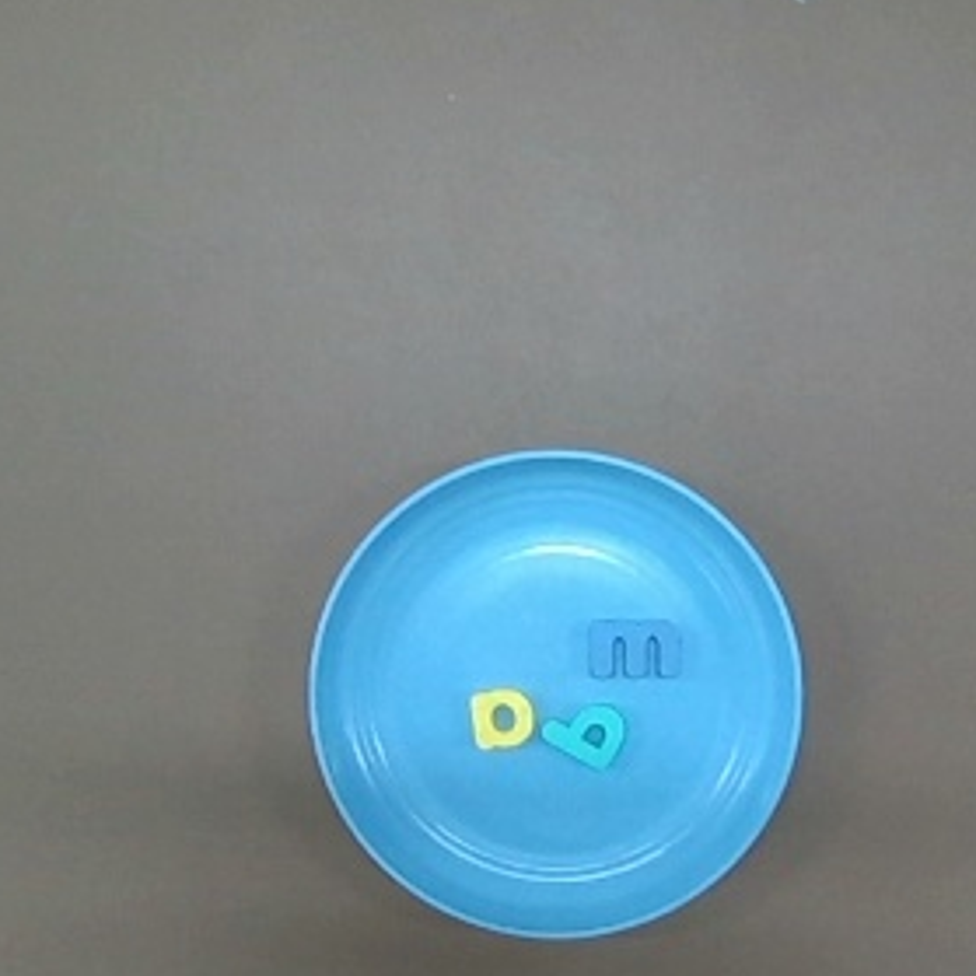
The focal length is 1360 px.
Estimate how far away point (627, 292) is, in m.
0.558
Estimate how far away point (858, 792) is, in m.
0.573
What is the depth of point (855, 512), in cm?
56.5
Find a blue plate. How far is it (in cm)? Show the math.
Location: (557, 659)
Edges: (313, 694), (799, 694)
Size in the image = 799 - 313 = 486 px
Real size ~ 19.5 cm
Distance = focal length * real size / size in the image = 1360 * 19.5 / 486 = 54.6 cm
